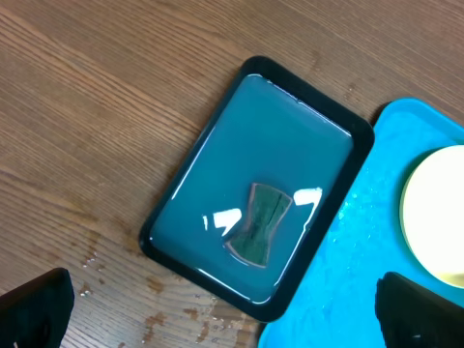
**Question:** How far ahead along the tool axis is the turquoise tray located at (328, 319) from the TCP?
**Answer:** roughly 20.2 centimeters

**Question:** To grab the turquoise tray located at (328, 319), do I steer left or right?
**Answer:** right

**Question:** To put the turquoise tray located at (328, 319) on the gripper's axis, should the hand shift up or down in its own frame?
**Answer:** down

